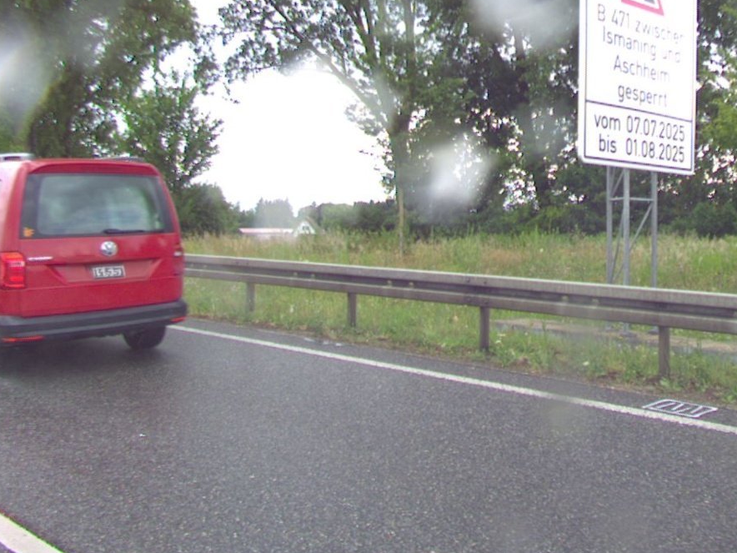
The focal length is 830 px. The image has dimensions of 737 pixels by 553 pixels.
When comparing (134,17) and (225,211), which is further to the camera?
(134,17)

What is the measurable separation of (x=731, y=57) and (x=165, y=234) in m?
11.0

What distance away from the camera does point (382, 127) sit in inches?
821

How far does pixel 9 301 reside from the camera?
22.7 feet

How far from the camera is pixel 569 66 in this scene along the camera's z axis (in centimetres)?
3708

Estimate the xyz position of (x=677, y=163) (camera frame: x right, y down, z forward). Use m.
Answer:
(3.44, -1.21, 8.85)

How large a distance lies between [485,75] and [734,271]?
3100cm

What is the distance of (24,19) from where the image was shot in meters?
38.8

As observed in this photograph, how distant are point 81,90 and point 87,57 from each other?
7.45 feet

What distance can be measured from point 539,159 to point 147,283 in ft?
112

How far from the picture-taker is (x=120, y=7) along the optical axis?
45.8 metres

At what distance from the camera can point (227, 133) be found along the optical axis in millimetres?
27427

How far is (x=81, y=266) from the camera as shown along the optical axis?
6.08 m

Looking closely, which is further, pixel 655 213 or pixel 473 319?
pixel 655 213

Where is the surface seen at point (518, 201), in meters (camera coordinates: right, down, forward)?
(7.07, -3.40, 38.38)

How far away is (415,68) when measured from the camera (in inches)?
801

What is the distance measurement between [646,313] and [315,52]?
3621 cm

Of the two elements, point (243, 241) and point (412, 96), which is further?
point (412, 96)

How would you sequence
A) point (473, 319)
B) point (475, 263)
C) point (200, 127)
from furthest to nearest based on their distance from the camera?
point (200, 127)
point (475, 263)
point (473, 319)

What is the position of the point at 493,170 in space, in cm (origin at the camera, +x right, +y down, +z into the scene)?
(580, -476, 3797)

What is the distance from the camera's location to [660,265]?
1342 cm

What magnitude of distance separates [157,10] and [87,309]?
47.1 metres

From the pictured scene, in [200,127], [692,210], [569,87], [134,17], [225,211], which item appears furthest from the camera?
[134,17]
